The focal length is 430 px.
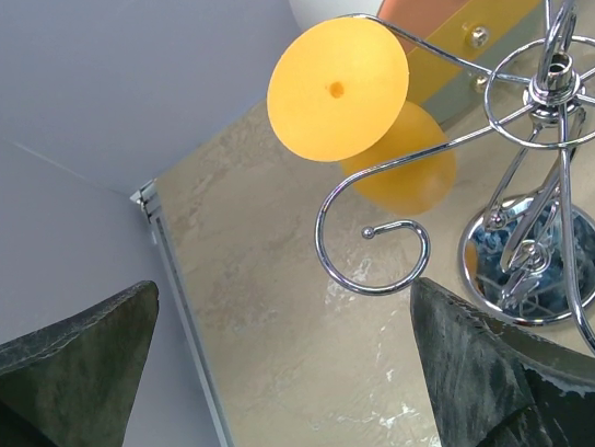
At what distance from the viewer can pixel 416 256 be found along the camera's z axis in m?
0.51

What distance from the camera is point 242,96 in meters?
0.70

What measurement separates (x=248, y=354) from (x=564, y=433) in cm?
53.6

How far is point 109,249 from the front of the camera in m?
0.64

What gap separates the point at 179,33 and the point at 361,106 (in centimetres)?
45.6

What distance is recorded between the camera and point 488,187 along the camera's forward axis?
0.50 metres

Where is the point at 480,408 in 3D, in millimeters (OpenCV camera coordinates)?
(40, 40, 91)

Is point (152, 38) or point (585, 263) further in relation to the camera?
point (152, 38)

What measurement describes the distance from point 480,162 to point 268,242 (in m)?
0.30

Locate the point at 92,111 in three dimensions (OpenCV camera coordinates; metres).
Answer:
(-0.294, -0.161, 0.608)

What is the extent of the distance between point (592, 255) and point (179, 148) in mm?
608

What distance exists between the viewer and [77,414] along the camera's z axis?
0.10 meters

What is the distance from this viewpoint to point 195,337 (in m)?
0.63

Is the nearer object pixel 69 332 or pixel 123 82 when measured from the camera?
pixel 69 332

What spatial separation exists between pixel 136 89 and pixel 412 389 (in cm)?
53.8

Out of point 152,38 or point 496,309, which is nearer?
point 496,309

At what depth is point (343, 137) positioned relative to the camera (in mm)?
206

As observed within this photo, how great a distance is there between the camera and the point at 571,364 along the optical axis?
73mm

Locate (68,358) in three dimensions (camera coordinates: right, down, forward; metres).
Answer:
(-0.049, 0.029, 0.092)

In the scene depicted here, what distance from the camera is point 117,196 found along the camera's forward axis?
2.449 ft

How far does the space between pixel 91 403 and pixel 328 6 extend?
41.1cm

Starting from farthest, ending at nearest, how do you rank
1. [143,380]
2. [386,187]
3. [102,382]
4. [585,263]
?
[143,380] → [585,263] → [386,187] → [102,382]

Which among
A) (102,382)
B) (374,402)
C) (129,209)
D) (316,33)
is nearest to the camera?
(102,382)
